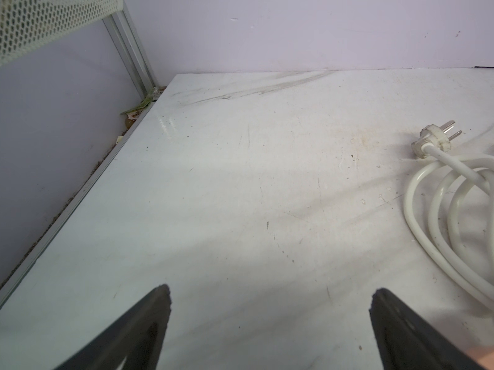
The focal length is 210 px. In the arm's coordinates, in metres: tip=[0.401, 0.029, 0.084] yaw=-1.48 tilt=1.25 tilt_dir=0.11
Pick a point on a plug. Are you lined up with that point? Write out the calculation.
Plug: pixel (433, 134)
Spot straight below the gripper: (278, 333)
Error right in the image ≈ 0.167 m
Error up in the image ≈ 0.157 m
Image right, in the arm's axes = (cos(yaw), sin(yaw)) = (cos(-1.48), sin(-1.48)) = (0.091, -0.996)
Image up, in the arm's axes = (-sin(yaw), cos(yaw)) = (0.996, 0.091)
Move = error right × image right + error up × image up = 0.167 × (0.091, -0.996) + 0.157 × (0.996, 0.091) = (0.172, -0.152) m
Target = tip + move = (0.401, 0.029) + (0.172, -0.152) = (0.573, -0.123) m
Length of the move = √(0.172² + (-0.152)²) = 0.230 m
Lined up (within 0.02 m)? 0.230 ≥ 0.02, so no
